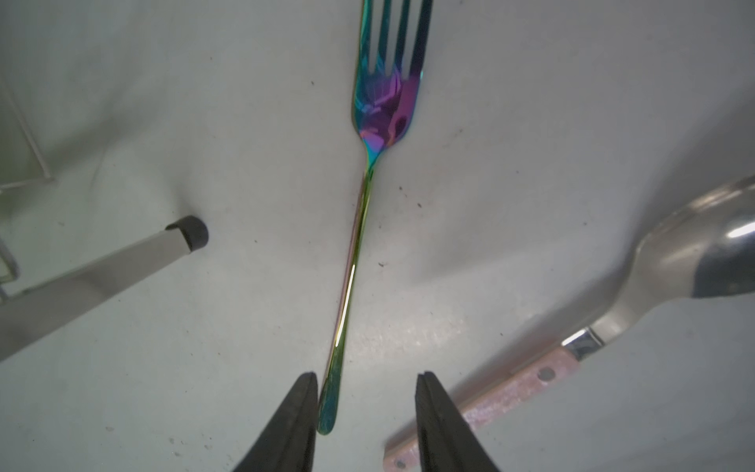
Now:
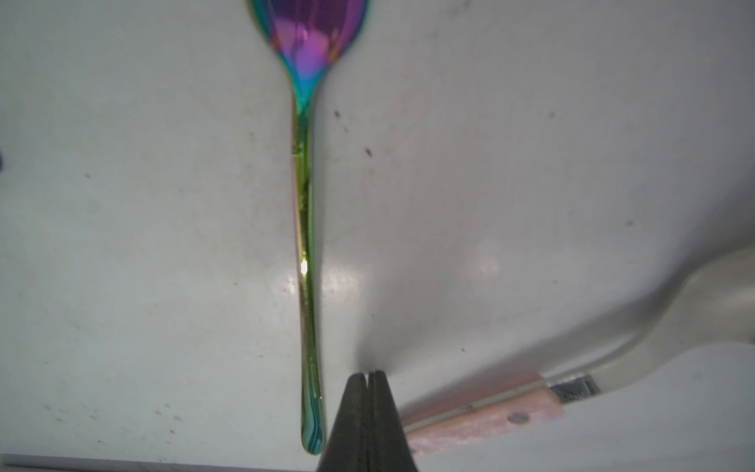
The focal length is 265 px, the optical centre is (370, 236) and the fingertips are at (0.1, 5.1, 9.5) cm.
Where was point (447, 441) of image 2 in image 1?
[494, 409]
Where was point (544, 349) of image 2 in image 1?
[551, 319]
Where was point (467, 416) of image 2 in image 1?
[507, 381]
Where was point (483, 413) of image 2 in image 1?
[519, 375]
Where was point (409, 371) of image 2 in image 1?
[452, 360]
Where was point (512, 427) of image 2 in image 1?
[542, 385]
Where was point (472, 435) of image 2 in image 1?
[513, 399]
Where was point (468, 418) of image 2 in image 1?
[508, 382]
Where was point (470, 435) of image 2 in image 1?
[511, 400]
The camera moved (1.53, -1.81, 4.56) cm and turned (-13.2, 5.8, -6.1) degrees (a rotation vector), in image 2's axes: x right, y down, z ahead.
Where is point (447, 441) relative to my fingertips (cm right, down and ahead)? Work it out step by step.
Same point in image 1: (494, 409)
Lens distortion: small
Corrected for the turn = (494, 409) rotated by (13.2, -5.8, 6.1) degrees = (438, 337)
Disparity in y = 337 − 441 = -104 px
Pixels from centre = 337 − 236 = 101 px
Depth = (focal length × move down − pixels from centre × move ahead) / disparity = (265 × (-1.81) − 101 × 4.56) / (-104) = (-479.65 − 460.56) / (-104) = -940.21 / (-104) = 9.0 cm
Right of the camera ≈ 2.6 cm
Down from the camera ≈ 6.5 cm
From the fingertips = (right, down, depth) − fingertips = (2.6, 6.5, 9.0) − (0.1, 5.1, 9.5) = (2.5, 1.4, -0.5) cm
Would the fingertips close on that exact spot? maybe
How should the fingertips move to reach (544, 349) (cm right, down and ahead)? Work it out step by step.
Same point in image 1: (551, 319)
Lens distortion: small
Corrected for the turn = (551, 319) rotated by (13.2, -5.8, 6.1) degrees = (501, 268)
Disparity in y = 268 − 349 = -81 px
Pixels from centre = 268 − 236 = 32 px
Depth = (focal length × move down − pixels from centre × move ahead) / disparity = (265 × (-1.81) − 32 × 4.56) / (-81) = (-479.65 − 145.92) / (-81) = -625.57 / (-81) = 7.7 cm
Right of the camera ≈ 5.1 cm
Down from the camera ≈ 3.1 cm
From the fingertips = (right, down, depth) − fingertips = (5.1, 3.1, 7.7) − (0.1, 5.1, 9.5) = (5.0, -2.0, -1.8) cm
Would the fingertips close on that exact spot? no
